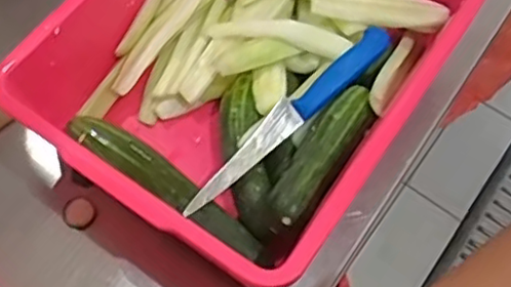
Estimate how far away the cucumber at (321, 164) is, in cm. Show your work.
Edges: (365, 87), (276, 220)
Real span: about 14.4 cm
Apparent span = sqrt((365 - 276)^2 + (220 - 87)^2) = 160 px
Focal length: about 680 px
Depth = focal length * real span / apparent span = 680 * 14.4 / 160 = 61.2 cm
